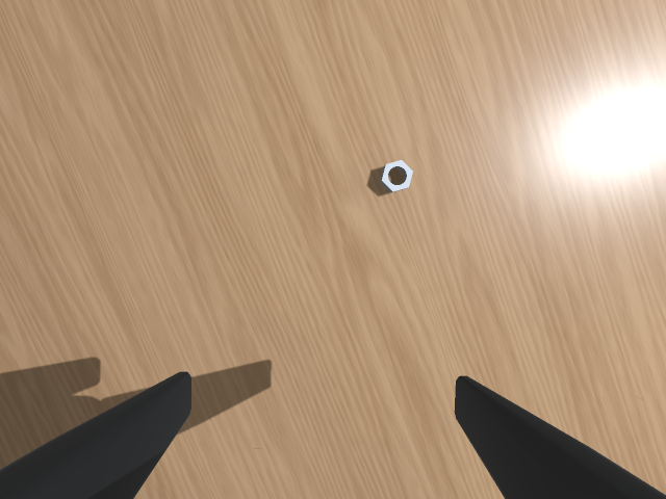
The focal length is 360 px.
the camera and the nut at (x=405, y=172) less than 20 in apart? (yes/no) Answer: yes
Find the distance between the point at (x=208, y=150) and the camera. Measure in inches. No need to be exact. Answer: roughly 8 in
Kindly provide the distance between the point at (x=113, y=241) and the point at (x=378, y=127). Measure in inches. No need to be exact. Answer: roughly 7 in
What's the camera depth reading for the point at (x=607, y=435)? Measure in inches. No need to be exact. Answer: roughly 9 in
